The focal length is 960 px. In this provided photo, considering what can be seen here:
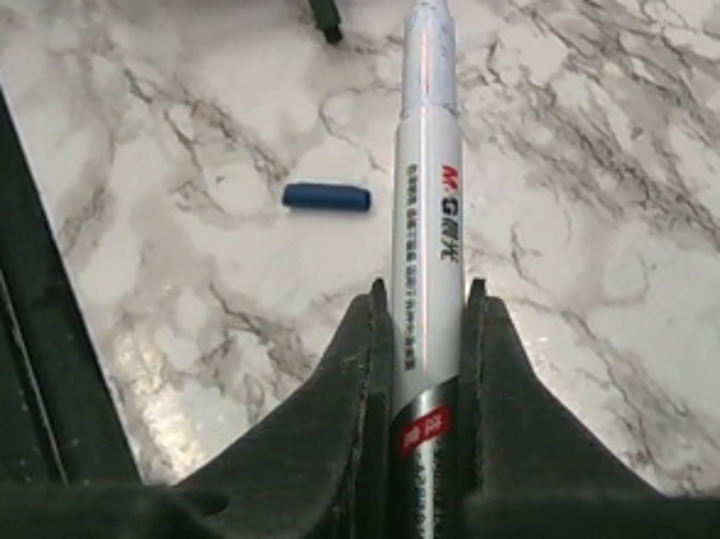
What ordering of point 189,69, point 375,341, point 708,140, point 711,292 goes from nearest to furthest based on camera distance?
1. point 375,341
2. point 711,292
3. point 708,140
4. point 189,69

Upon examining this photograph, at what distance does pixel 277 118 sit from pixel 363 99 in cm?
4.6

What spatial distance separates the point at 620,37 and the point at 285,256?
0.203 meters

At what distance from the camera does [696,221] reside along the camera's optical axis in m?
0.425

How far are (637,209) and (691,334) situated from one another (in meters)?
0.066

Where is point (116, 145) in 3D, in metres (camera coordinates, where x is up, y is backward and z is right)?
(0.066, -0.520, -0.127)

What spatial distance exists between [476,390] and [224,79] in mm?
445

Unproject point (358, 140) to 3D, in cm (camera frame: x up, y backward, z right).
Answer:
(6.5, -48.7, 0.0)

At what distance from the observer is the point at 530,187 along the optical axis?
1.486 ft

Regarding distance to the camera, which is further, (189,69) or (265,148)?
(189,69)

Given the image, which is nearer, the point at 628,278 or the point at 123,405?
the point at 628,278

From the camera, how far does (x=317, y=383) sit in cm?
10.6

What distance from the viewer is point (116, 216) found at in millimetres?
500

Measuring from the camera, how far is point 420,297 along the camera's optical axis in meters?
0.128

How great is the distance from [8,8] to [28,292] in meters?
0.194

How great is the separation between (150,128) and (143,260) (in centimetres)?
7.9

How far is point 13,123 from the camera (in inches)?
21.57

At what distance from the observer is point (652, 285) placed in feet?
1.367

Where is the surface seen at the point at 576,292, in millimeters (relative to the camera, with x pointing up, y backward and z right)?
(-10, -424, 97)

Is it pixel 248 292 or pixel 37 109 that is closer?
pixel 248 292

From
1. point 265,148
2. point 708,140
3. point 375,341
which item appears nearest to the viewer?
point 375,341

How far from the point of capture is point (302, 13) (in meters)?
0.534

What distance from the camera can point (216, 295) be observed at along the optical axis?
0.466m
